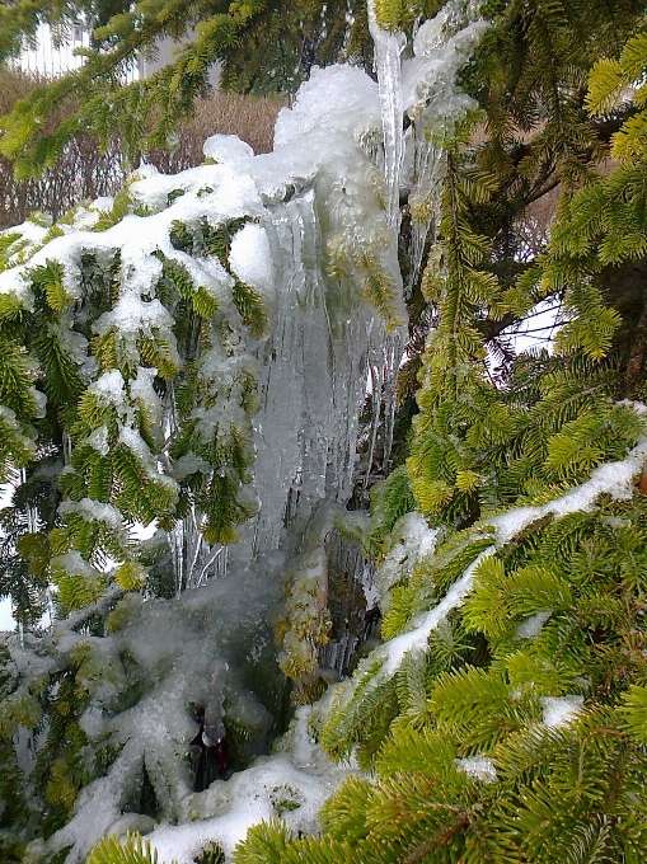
A ruler laid along the icicle seen at (423, 200) would read about 21 cm.
